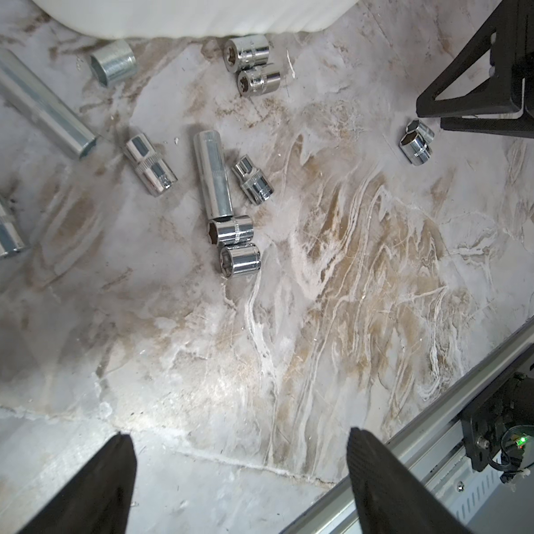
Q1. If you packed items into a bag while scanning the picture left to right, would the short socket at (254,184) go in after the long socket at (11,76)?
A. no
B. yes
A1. B

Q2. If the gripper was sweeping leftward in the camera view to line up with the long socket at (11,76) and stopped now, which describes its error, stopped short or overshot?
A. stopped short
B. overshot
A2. A

